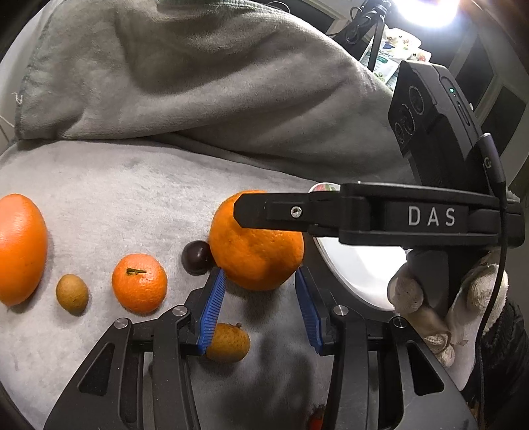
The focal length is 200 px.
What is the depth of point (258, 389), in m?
0.100
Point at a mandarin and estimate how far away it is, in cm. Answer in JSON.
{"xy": [140, 283], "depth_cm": 9.4}
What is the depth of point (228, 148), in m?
0.248
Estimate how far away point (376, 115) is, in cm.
22.8
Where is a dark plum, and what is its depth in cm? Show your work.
Pixel: (196, 257)
Edges: (191, 241), (202, 275)
Size in pixels = √((202 - 191)² + (275 - 241)²) = 36 px
Actual size ≈ 2.5 cm
Depth = focal length × actual size / size in pixels = 200 × 2.5 / 36 = 13.9 cm
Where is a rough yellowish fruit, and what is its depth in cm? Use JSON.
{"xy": [228, 342], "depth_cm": 9.9}
